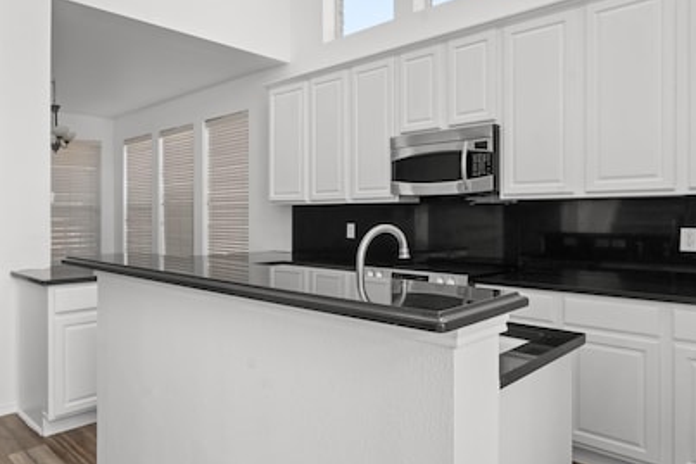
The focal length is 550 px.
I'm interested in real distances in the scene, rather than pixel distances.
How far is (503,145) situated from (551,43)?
1.95ft

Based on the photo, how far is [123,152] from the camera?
7.44m

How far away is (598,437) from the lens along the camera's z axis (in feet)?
8.52

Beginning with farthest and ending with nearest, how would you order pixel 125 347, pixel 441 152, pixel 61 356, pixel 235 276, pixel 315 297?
pixel 441 152, pixel 61 356, pixel 125 347, pixel 235 276, pixel 315 297

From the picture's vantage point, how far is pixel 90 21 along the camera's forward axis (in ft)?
12.6

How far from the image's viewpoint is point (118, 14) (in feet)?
12.1

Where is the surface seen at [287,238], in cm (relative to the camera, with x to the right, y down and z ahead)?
(-57, 7, 509)

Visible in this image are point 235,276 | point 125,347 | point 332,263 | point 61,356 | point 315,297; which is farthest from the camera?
point 332,263

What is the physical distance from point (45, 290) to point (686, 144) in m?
3.28

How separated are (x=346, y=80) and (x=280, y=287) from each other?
328cm

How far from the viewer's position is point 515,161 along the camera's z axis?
3.26 metres

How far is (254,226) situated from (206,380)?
398cm

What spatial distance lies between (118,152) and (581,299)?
665 cm

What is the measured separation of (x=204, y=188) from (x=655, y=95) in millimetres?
4477

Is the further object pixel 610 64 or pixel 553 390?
pixel 610 64

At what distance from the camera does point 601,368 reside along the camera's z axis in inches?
101

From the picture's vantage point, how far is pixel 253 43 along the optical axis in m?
4.60

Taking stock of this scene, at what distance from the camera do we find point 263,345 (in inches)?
50.3

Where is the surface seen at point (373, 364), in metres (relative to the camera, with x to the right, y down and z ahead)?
(0.05, 0.25, 1.05)

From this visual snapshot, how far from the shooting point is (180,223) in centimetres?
638

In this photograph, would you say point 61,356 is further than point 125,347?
Yes

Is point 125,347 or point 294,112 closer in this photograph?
point 125,347

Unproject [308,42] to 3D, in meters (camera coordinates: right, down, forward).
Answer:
(-0.35, -1.62, 4.73)
